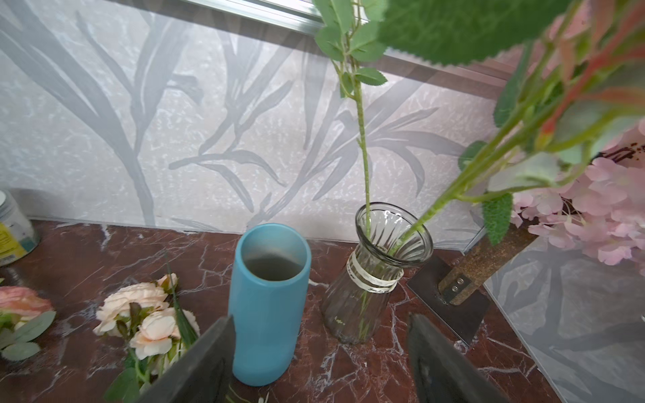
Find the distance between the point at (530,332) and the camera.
50.4 centimeters.

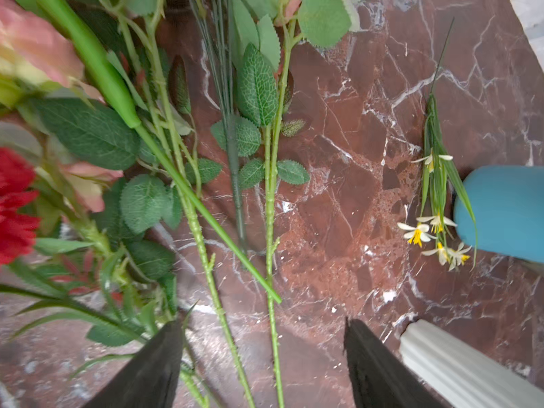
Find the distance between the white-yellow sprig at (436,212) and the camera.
25.6 centimeters.

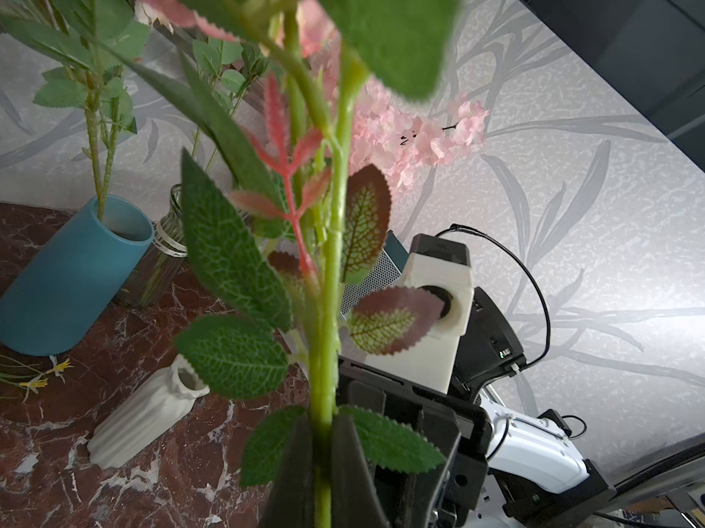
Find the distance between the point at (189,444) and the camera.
44.9 centimeters.

